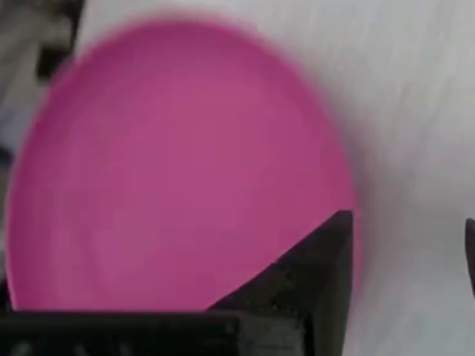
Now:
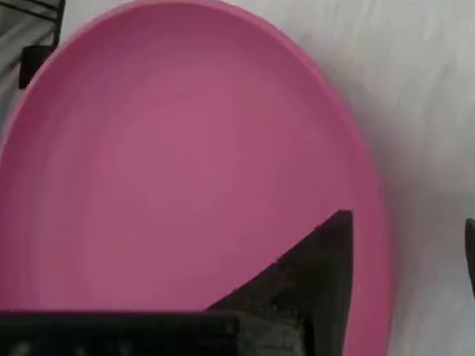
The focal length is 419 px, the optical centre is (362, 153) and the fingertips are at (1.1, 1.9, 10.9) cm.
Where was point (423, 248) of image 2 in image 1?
[398, 247]
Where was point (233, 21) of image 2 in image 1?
[235, 41]
